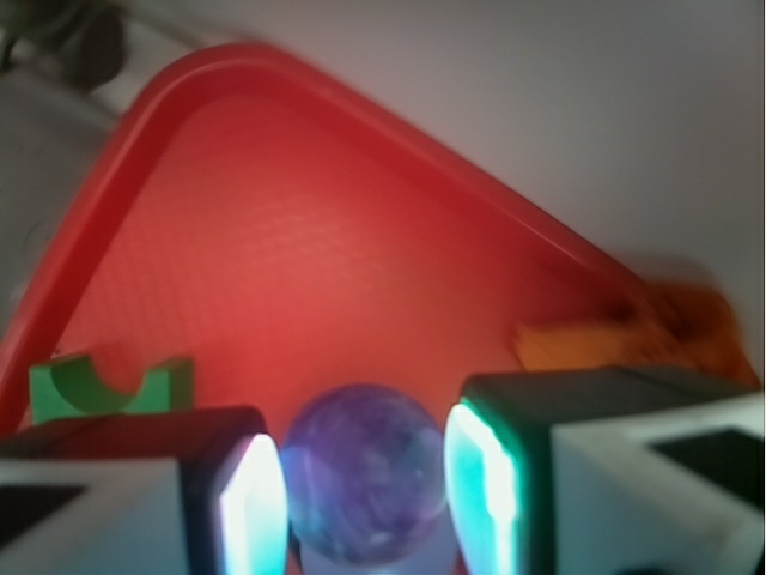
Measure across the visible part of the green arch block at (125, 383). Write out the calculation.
Real size ≈ 6.8 cm
Opposite edges: (30, 392), (193, 377)
Size in the image = √((193 − 30)² + (392 − 377)²) = 164 px
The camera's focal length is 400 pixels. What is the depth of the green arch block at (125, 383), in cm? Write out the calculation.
Distance from the camera = focal length × real size / size in the image = 400 × 6.8 / 164 = 16.6 cm
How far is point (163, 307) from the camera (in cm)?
17.6
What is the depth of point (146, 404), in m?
0.16
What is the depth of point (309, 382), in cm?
18.7
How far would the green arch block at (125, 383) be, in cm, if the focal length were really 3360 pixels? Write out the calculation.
Distance from the camera = focal length × real size / size in the image = 3360 × 6.8 / 164 = 139.3 cm
